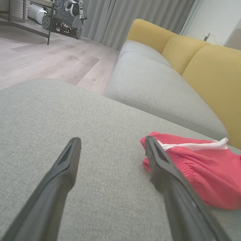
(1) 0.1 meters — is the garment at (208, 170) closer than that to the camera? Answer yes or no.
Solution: no
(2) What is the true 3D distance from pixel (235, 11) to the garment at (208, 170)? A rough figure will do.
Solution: Approximately 2.12 meters.
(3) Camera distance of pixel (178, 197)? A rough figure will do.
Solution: Roughly 0.07 meters.
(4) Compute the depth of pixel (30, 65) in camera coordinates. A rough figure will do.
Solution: Roughly 1.32 meters.
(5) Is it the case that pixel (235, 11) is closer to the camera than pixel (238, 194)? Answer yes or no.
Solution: no
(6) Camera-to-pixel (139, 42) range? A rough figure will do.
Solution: Close to 2.69 meters.
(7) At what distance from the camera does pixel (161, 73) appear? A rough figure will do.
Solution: About 1.04 meters.
